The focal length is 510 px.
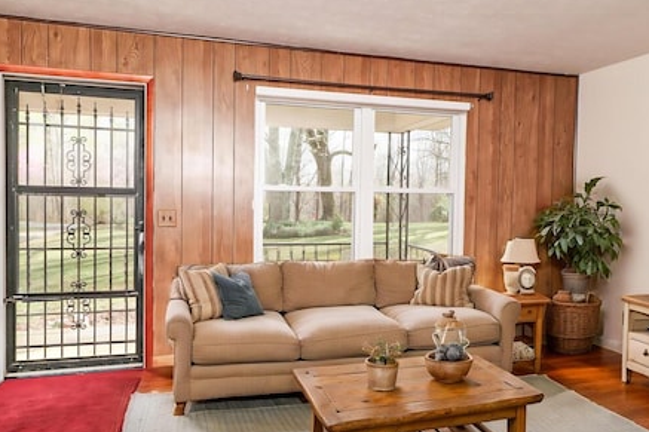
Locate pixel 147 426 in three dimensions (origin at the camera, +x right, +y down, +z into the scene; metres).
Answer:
(-1.03, 1.22, 3.00)

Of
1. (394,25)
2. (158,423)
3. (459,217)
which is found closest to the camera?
(158,423)

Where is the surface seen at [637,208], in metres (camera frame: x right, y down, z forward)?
(2.69, -0.06, 4.40)

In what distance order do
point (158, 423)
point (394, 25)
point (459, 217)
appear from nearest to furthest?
1. point (158, 423)
2. point (394, 25)
3. point (459, 217)

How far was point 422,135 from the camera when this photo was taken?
4.80 m

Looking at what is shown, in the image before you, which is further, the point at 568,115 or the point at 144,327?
the point at 568,115

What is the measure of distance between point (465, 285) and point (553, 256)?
1.40m

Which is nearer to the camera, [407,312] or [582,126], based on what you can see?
[407,312]

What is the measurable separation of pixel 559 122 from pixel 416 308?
2.51m

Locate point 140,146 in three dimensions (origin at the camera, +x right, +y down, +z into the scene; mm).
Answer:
(-1457, -553, 4068)

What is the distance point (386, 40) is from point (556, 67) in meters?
1.80

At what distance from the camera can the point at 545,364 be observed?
4.26 meters

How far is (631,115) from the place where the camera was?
4.44m

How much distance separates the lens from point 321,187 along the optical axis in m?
4.50

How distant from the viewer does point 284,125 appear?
14.5ft

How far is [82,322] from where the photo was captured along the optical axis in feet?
13.4

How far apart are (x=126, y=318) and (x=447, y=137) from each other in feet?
10.7

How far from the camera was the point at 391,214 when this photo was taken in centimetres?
475

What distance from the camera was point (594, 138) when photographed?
15.9ft

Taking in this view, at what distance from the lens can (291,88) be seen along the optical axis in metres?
4.27

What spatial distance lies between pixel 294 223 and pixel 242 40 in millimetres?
1569

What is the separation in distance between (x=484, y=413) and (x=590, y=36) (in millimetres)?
2934

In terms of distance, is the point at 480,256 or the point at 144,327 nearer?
the point at 144,327
